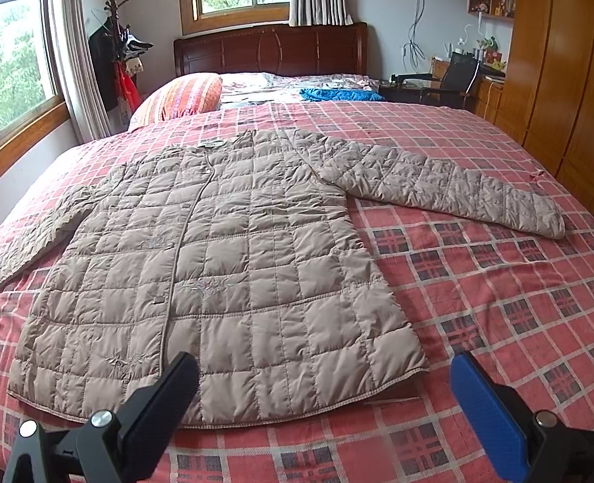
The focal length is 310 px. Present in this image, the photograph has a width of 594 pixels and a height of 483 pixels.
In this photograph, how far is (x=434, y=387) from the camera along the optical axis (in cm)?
23.3

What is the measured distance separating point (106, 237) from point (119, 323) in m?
0.17

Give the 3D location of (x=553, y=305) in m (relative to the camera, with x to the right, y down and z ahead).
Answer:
(0.322, 0.073, 0.279)

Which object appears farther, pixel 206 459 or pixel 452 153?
pixel 452 153

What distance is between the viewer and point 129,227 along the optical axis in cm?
41.3

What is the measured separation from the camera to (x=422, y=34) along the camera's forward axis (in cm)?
219.9

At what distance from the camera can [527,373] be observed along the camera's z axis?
0.23m

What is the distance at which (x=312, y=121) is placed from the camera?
70.9 centimetres

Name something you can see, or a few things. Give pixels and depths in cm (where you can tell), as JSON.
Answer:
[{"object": "striped pillow", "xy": [186, 96], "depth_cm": 144.1}, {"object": "wooden wardrobe", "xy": [568, 58]}]

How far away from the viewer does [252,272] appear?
33.1 centimetres

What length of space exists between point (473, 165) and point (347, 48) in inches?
91.95

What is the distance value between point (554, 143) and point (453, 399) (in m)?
1.72

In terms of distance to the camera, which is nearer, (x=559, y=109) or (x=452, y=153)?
(x=452, y=153)

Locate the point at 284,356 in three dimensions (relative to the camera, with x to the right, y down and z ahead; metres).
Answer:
(-0.012, 0.102, 0.259)

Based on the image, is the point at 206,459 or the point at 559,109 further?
the point at 559,109

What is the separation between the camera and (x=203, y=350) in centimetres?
26.6

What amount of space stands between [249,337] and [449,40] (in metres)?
3.14

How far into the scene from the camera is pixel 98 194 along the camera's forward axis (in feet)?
1.64
